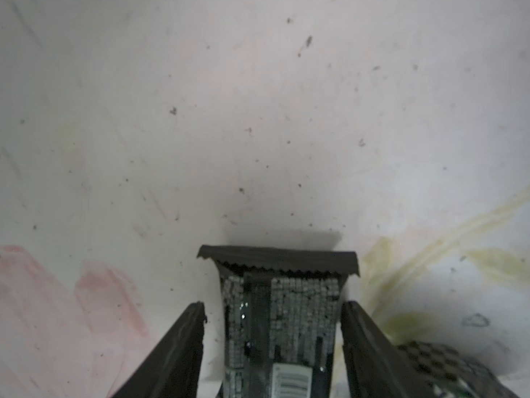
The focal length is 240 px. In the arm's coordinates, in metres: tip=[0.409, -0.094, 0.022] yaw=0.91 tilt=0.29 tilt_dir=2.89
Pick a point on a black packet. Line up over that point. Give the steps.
Black packet: at (280, 268)
Spot straight below the gripper: (273, 316)
Offset right in the picture ≈ 0.004 m
Offset up in the picture ≈ 0.024 m
Picture right, in the arm's axes = (cos(yaw), sin(yaw)) = (cos(0.91), sin(0.91)) = (0.614, 0.790)
Picture up, in the arm's axes = (-sin(yaw), cos(yaw)) = (-0.790, 0.614)
Move = offset right · picture right + offset up · picture up = 0.004 · (0.614, 0.790) + 0.024 · (-0.790, 0.614) = (-0.017, 0.018) m
Target = tip + move = (0.409, -0.094) + (-0.017, 0.018) = (0.392, -0.076) m
Length of the move = √((-0.017)² + 0.018²) = 0.025 m
Lined up before moving (within 0.02 m)? 0.025 ≥ 0.02, so no
